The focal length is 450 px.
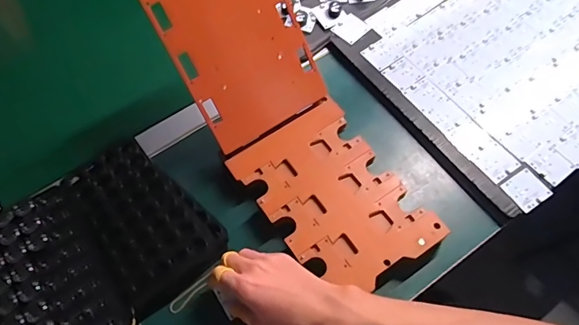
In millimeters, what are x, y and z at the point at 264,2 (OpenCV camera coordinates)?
(-30, -191, 537)

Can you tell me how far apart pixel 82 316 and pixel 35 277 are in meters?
0.064

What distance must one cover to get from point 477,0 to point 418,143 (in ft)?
0.906

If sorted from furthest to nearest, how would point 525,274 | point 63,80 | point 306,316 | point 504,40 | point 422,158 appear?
point 525,274, point 63,80, point 504,40, point 422,158, point 306,316

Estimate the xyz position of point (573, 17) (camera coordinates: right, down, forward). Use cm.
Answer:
(42.6, -21.8, 67.5)

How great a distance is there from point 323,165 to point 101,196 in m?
0.275

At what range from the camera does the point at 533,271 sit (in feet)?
3.577

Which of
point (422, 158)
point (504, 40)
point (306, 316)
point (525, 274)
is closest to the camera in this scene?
point (306, 316)

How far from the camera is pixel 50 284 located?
46.6cm

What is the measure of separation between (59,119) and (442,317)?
0.920 metres

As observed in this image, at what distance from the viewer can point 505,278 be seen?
1.128 m

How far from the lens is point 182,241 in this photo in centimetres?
52.2

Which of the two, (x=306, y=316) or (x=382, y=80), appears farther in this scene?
(x=382, y=80)

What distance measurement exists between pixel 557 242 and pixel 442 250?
64.6 centimetres

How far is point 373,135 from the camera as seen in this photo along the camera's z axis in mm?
645

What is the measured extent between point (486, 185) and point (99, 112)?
860mm

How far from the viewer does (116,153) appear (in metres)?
0.577

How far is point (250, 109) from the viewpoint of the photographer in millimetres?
564

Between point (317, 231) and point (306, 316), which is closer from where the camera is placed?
point (306, 316)

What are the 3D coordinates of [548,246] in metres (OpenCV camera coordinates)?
(0.602, 0.196, 1.046)

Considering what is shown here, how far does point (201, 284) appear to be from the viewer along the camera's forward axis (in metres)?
0.517

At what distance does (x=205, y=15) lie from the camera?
51.9cm

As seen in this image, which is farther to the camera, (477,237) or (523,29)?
(523,29)
